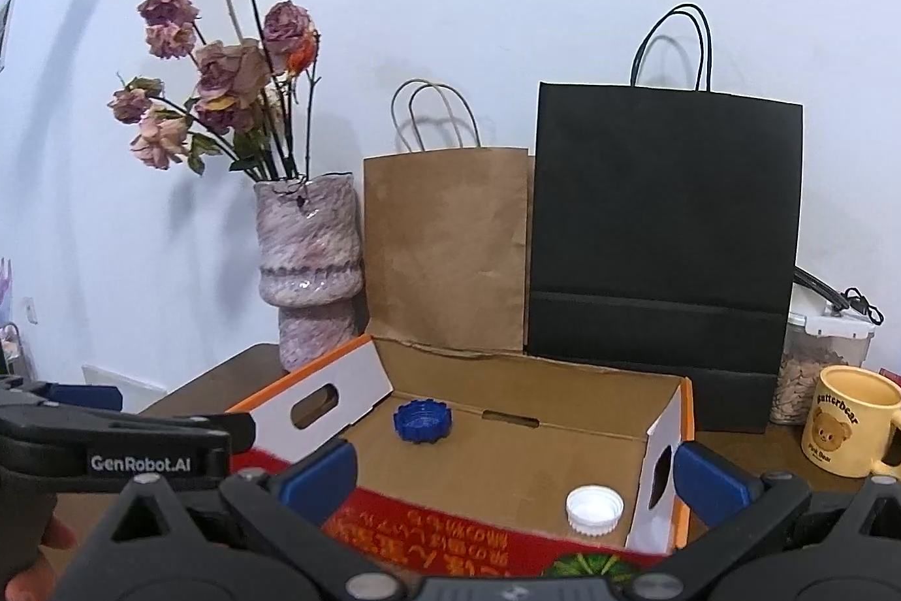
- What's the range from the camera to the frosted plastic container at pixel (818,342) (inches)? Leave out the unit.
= 16.6
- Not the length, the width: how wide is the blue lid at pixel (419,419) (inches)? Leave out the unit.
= 2.1
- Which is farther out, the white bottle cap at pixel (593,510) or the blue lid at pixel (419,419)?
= blue lid
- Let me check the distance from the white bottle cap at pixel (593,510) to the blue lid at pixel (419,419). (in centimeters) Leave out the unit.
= 19.2
